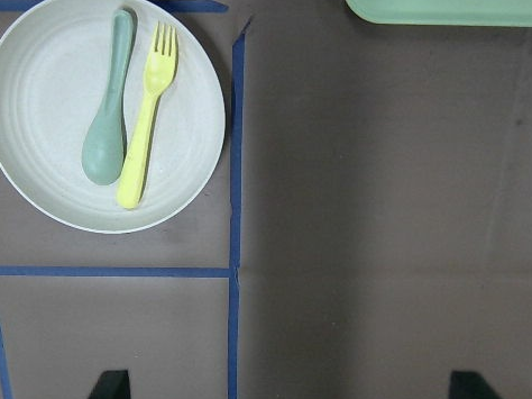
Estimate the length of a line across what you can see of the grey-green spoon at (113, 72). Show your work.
Actual span ≈ 15.4 cm
Endpoints: (98, 184), (123, 9)
Apparent span = sqrt((123 - 98)^2 + (184 - 9)^2) = 177 px
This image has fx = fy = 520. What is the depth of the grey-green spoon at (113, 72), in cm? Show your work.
Distance = focal length * actual span / apparent span = 520 * 15.4 / 177 = 45.2 cm
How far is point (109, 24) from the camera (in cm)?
43.2
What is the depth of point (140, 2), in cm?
41.4
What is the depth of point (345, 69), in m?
0.45
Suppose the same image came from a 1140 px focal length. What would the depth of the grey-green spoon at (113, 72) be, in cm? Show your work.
Distance = focal length * actual span / apparent span = 1140 * 15.4 / 177 = 99.2 cm
